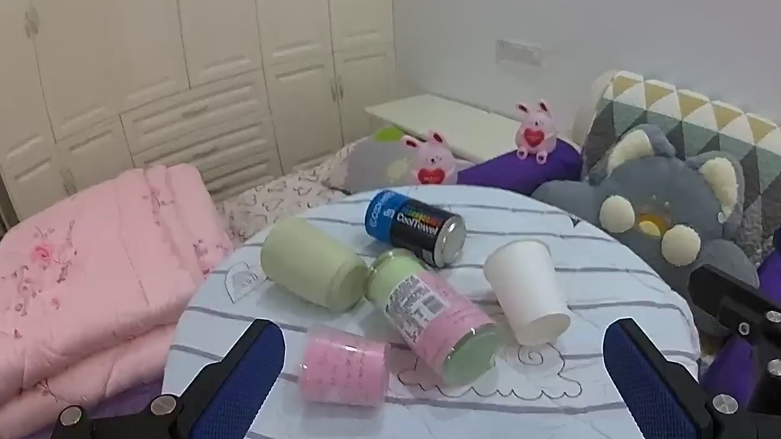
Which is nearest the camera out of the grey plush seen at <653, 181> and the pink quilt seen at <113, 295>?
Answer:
The pink quilt.
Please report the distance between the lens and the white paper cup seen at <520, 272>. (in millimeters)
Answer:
345 millimeters.
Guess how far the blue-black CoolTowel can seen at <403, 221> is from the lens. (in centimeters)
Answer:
43.3 centimeters.
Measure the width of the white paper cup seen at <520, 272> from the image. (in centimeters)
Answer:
5.7 centimeters.
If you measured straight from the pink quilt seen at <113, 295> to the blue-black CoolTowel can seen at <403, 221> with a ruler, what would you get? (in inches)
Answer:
27.6 inches.
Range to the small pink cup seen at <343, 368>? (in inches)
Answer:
10.5 inches.
